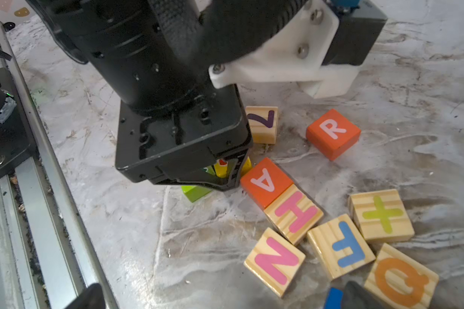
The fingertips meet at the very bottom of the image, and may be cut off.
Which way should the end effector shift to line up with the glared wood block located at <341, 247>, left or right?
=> right
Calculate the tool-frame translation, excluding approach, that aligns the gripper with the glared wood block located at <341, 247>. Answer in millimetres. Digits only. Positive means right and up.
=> (73, -35)
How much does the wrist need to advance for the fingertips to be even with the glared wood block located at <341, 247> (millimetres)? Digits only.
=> 56
